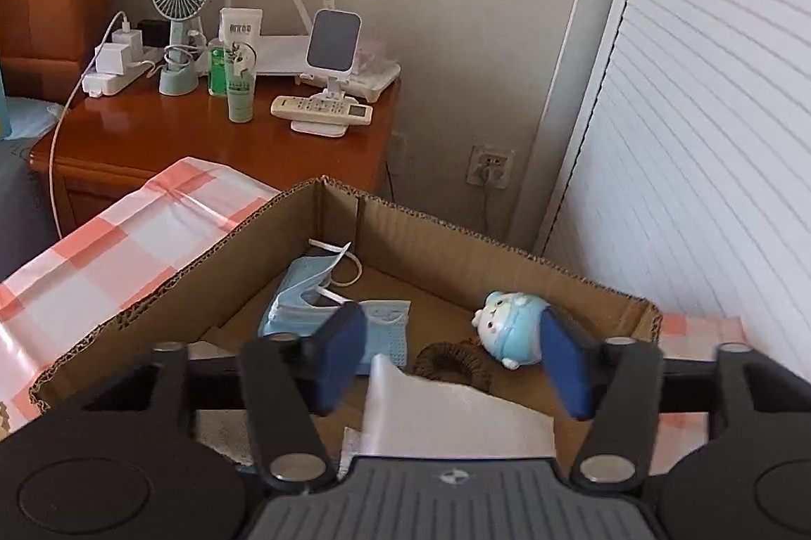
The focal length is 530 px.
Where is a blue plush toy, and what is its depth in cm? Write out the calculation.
Pixel: (508, 320)
Endpoints: (503, 365), (513, 293)
Size in the image = sqrt((513 - 503)**2 + (365 - 293)**2) = 73 px
Actual size ~ 4.6 cm
Depth = focal length * actual size / size in the image = 530 * 4.6 / 73 = 33.4 cm
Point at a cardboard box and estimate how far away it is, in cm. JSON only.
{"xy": [438, 266], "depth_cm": 35.7}
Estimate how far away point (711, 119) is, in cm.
51.1
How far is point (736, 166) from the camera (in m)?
0.457
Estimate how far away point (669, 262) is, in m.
0.564
